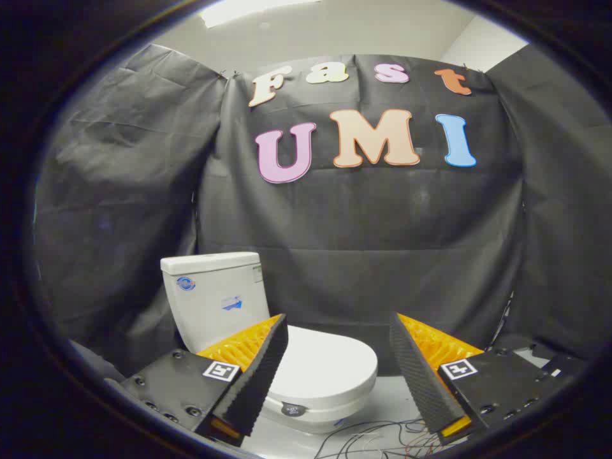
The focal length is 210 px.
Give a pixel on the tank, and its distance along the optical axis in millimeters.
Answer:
(217, 296), 570 millimeters

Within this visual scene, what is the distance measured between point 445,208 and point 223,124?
1203mm

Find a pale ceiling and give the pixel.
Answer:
(338, 29)

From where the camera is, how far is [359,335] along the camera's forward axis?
770 mm

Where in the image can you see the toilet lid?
(322, 363)

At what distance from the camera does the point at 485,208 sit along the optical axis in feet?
2.097

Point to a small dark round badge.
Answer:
(294, 410)

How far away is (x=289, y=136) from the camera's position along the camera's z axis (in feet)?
2.807

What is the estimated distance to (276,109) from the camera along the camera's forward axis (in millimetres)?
872

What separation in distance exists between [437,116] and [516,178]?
51.5 cm

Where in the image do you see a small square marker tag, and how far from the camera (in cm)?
(221, 370), 6.1 cm

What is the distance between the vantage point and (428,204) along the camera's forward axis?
70.6cm

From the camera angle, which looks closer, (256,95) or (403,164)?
(403,164)

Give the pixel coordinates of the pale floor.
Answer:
[386, 398]

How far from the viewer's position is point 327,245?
2.729 ft

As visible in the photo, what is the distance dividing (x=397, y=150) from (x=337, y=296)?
723mm

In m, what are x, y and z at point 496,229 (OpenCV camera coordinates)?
(0.813, -0.013, 0.623)

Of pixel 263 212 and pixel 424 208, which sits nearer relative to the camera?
pixel 424 208

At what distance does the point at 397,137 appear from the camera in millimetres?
708

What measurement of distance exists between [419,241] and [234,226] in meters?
0.801

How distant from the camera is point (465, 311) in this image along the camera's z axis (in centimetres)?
63.5

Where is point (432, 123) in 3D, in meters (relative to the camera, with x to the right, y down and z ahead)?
(0.520, -0.551, 0.677)
